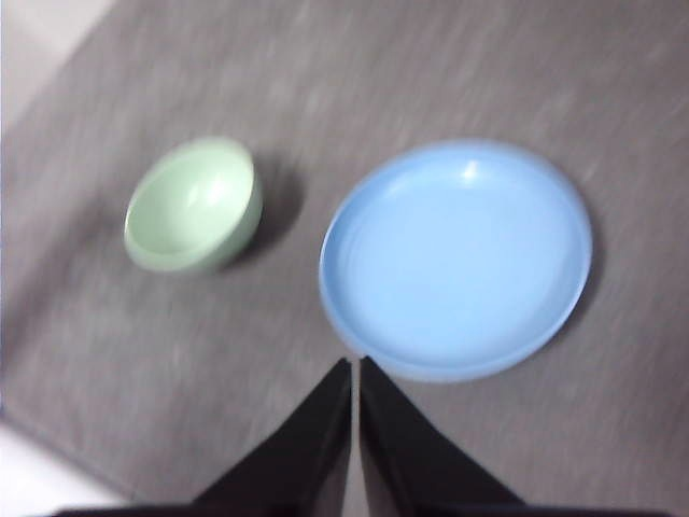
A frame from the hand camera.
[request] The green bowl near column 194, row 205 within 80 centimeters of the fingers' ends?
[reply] Yes.
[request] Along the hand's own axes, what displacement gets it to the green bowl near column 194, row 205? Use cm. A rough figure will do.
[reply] left by 17; down by 6; forward by 39
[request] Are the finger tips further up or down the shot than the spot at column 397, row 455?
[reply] Up.
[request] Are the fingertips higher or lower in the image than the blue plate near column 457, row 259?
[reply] Lower.
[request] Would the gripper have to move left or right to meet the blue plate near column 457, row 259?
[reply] right
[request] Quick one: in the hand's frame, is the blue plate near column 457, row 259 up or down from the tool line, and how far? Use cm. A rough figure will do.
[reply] down by 7
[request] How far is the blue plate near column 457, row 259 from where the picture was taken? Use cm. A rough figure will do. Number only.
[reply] 38
